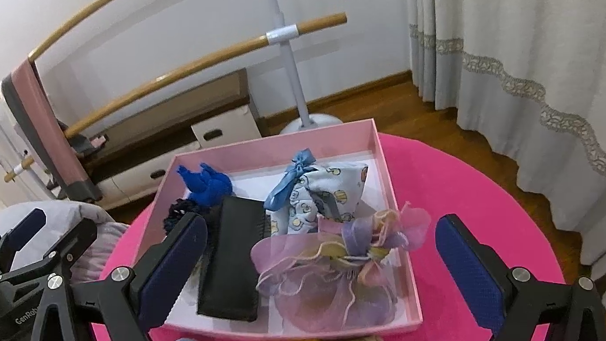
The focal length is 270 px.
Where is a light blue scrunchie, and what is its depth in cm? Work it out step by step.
Pixel: (301, 163)
Endpoints: (272, 210), (311, 152)
Size in pixels = √((311 − 272)² + (210 − 152)²) = 70 px
Physical size ≈ 7.1 cm
Depth = focal length × physical size ÷ size in pixels = 270 × 7.1 ÷ 70 = 27.4 cm
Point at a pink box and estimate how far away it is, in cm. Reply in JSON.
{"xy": [255, 165], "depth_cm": 36.4}
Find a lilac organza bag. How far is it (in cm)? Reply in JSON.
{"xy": [326, 281], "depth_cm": 19.4}
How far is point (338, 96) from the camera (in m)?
1.765
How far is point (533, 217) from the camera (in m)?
0.848
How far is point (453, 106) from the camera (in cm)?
139.8
